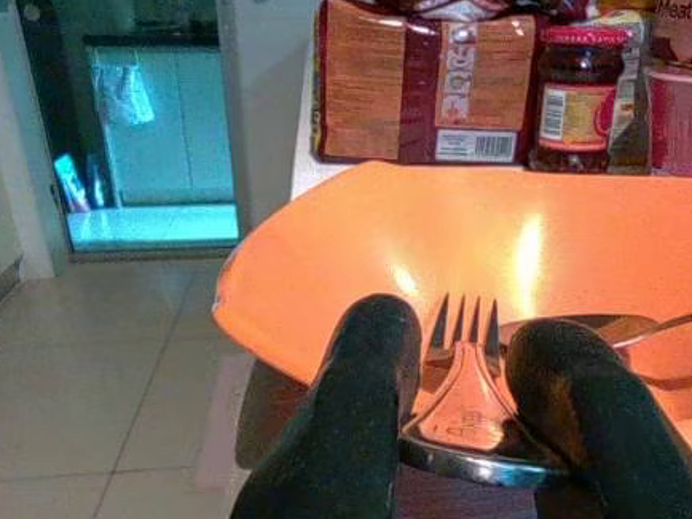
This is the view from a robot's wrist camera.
Ranking the fork @ 461,386 and the spot at 471,187 by distance from the camera, which comes out farther?
Answer: the spot at 471,187
the spot at 609,19 further than 27 cm from cam
Answer: yes
does the spot at 471,53 sit closer to the lens than the spot at 410,273 does
Answer: no
Checking: how far is the spot at 552,226 from my camera right now?
Answer: 24.7 cm
Where along the depth axis is the spot at 515,40, counting from the camera?
Answer: 46.3 cm
the depth at the spot at 546,115?
Answer: 45.6 cm
How far would I have to move to get from the spot at 552,226 to the fork @ 461,386 in a straight line?
Answer: 15.7 cm
